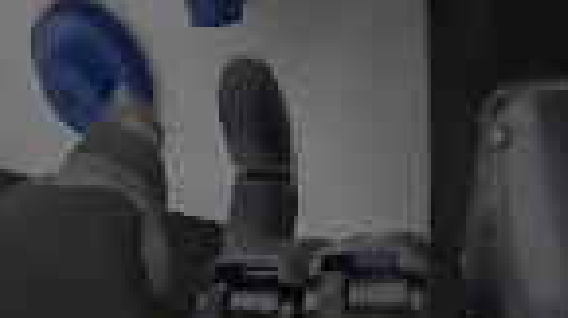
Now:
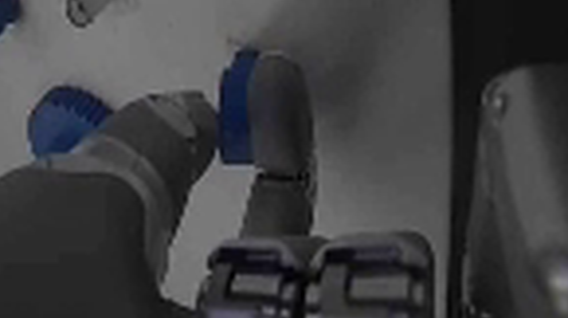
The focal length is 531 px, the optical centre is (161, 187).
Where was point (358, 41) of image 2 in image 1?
out of view
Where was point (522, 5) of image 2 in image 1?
out of view
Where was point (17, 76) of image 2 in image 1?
out of view
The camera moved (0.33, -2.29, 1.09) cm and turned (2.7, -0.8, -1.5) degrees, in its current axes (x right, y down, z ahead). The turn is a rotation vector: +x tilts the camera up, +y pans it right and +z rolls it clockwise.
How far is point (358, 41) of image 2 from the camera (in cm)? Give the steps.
Match in image 1: out of view, so can't triangulate
Estimated depth ≈ 13.0 cm
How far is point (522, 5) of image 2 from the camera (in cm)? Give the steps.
Match in image 1: out of view, so can't triangulate
Estimated depth ≈ 10.5 cm
